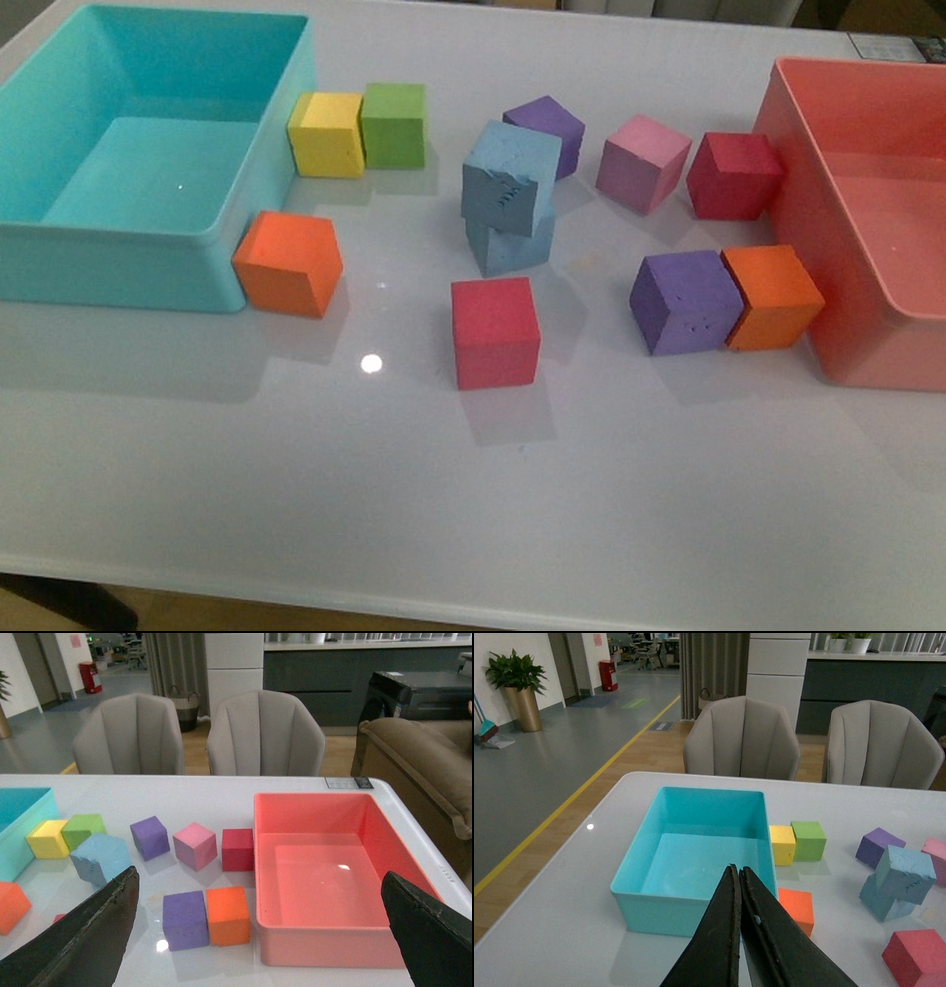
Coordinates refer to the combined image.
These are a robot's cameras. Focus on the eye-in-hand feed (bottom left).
Q: Say how the jaws should travel, in their own frame, to arrive at the orange cube at (229, 915).
A: It needs 0.7 in left, 10.4 in down and 8.4 in forward.
Q: Where does the purple cube at (185, 919) sit laterally compared with the fingertips?
A: 3.2 in left, more or less.
Q: In the wrist camera image, what side-to-side and up-down translation aligns the tool tip with the pink bin at (332, 944)?
A: Roughly 4.5 in right and 10.2 in down.
Q: How far must you still advance to be level with the pink bin at (332, 944)?
A: The pink bin at (332, 944) is 6.4 in ahead.
